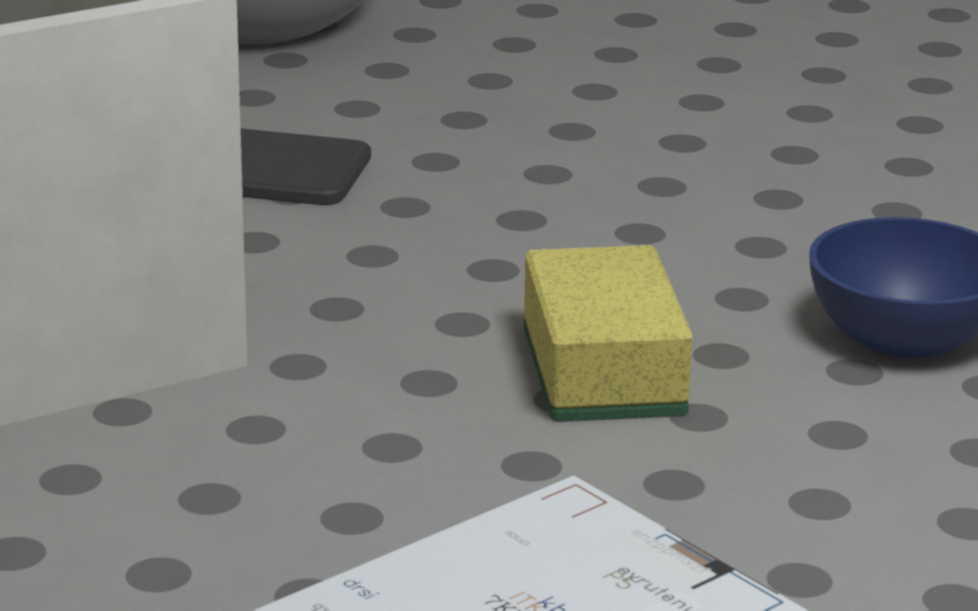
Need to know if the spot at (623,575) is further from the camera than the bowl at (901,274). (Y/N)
N
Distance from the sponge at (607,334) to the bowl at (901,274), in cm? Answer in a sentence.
The distance separating the bowl at (901,274) and the sponge at (607,334) is roughly 18.0 centimeters.
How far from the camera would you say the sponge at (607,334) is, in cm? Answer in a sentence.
In this image, the depth of the sponge at (607,334) is roughly 111.3 centimeters.
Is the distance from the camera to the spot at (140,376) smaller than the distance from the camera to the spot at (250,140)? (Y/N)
Y
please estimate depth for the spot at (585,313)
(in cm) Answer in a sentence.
The spot at (585,313) has a depth from the camera of 113.0 centimeters.
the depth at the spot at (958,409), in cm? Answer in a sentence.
The z-distance from the camera to the spot at (958,409) is 114.0 centimeters.
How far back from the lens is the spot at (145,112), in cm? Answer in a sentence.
Measured from the camera, the spot at (145,112) is 109.3 centimeters away.
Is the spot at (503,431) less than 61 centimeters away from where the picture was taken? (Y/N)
N
